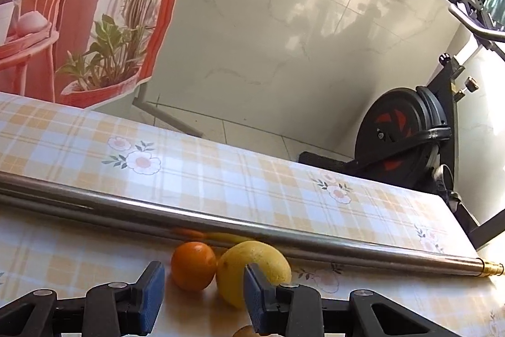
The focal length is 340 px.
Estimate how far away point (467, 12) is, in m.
0.76
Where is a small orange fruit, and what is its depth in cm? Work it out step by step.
Pixel: (194, 260)
Endpoints: (193, 242), (193, 291)
Span in the image = 291 - 242 = 49 px
Actual span: about 3.8 cm
Distance from the camera = focal length * actual span / span in the image = 340 * 3.8 / 49 = 26.4 cm
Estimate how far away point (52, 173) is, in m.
0.31
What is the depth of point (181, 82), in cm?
132.6
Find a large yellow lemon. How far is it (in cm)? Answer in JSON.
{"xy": [229, 271], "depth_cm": 24.4}
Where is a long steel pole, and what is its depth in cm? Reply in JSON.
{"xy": [35, 195], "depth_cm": 25.7}
